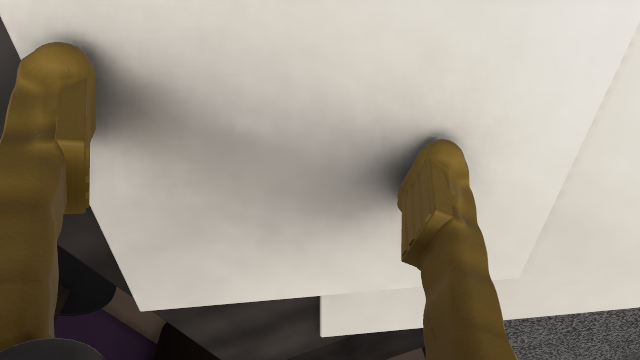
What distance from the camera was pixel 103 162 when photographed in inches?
5.31

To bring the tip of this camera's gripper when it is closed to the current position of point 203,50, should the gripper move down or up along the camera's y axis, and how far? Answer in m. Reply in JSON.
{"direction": "up", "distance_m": 0.021}

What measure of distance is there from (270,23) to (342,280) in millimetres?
118

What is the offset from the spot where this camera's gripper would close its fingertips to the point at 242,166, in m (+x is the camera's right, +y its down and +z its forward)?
(-0.010, 0.010, 0.008)

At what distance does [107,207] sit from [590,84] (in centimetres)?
17.1

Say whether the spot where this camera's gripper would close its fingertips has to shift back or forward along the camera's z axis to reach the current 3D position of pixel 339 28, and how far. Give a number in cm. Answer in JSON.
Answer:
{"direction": "back", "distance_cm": 1.8}

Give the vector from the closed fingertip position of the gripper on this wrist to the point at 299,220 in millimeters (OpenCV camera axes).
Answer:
(9, 31, 26)

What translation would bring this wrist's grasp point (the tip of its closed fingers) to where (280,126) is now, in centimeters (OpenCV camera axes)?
(0.4, -0.2, -0.1)

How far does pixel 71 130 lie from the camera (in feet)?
0.289

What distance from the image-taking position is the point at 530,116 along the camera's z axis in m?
0.141

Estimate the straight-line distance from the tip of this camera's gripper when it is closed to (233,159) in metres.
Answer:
0.016

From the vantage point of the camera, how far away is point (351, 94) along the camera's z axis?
129 millimetres

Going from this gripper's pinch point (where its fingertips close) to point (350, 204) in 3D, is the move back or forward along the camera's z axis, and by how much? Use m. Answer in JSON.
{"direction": "forward", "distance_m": 0.024}

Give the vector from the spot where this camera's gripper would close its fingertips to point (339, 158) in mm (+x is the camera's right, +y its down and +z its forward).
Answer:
(23, 8, 10)

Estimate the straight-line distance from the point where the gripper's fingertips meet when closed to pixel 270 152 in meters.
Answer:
0.008

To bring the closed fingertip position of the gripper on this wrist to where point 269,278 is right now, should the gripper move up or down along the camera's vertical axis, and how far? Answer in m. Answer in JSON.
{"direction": "down", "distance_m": 0.058}

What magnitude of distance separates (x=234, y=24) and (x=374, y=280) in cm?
12.7

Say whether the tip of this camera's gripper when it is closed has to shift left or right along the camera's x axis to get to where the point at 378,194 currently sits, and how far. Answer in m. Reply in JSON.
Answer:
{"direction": "right", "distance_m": 0.039}

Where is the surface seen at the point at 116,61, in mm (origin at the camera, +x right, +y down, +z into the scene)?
(-57, -33, 115)

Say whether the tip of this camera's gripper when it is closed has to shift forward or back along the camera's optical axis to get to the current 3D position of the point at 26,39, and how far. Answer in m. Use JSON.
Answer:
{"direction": "back", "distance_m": 0.025}
